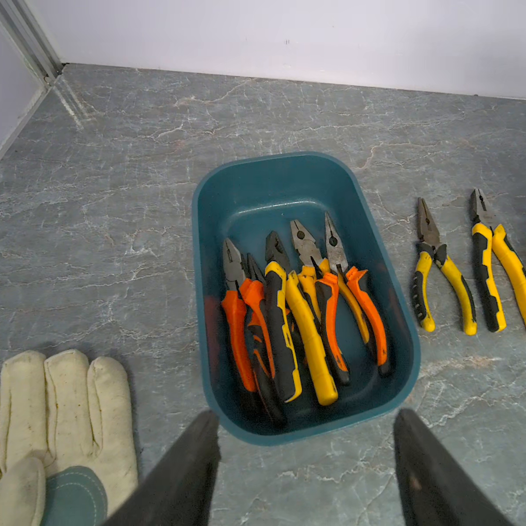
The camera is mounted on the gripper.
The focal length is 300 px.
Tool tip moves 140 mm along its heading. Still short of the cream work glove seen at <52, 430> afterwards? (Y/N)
N
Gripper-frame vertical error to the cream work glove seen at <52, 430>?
down by 134 mm
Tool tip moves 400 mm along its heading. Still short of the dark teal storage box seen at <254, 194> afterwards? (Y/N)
N
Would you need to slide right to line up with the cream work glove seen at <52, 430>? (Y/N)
N
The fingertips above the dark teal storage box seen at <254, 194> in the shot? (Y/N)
N
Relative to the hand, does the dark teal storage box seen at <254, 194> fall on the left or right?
left
